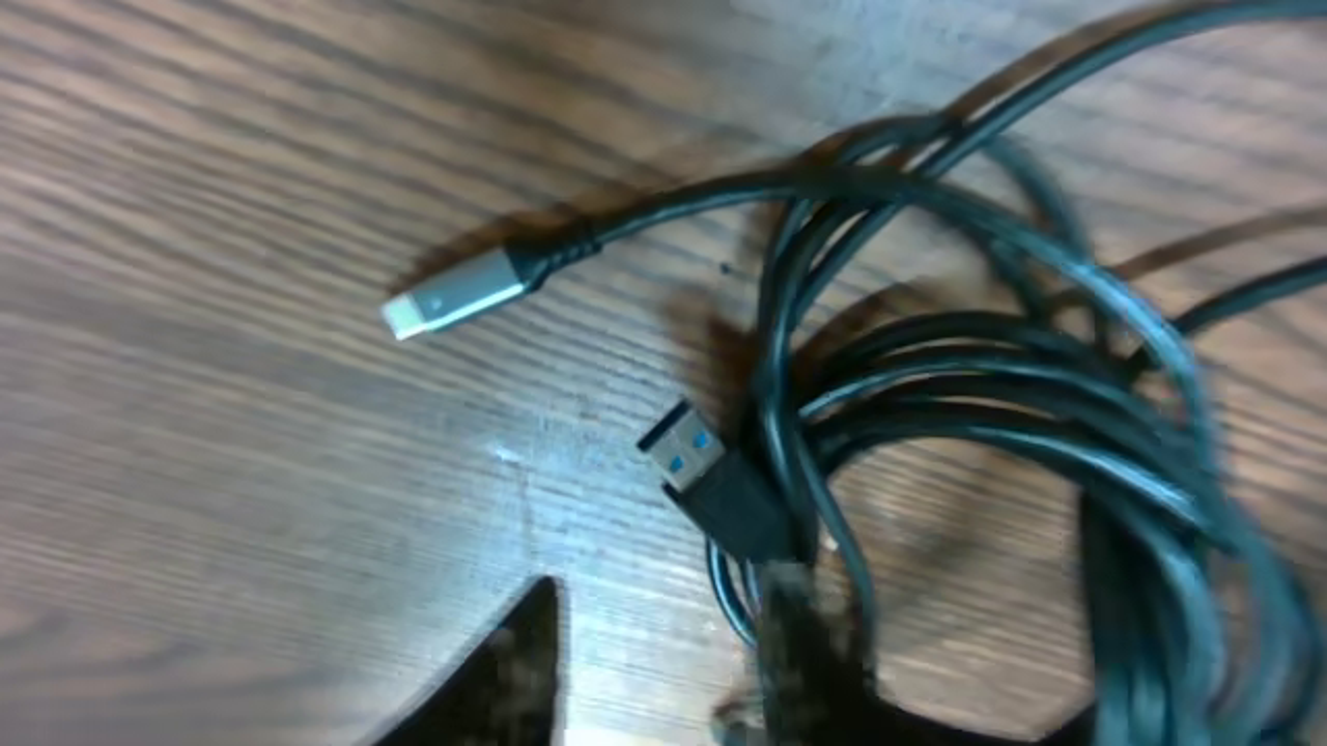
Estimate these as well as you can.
Which of the two gets the larger horizontal pixel coordinate, the silver-tipped plug near (448, 307) or the blue-tongued USB plug near (697, 461)? Format: JSON
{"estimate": "the blue-tongued USB plug"}
If a cursor that belongs on the silver-tipped plug near (448, 307) sat on the blue-tongued USB plug near (697, 461) instead, which way would it be off, right or left? Format: JSON
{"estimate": "right"}
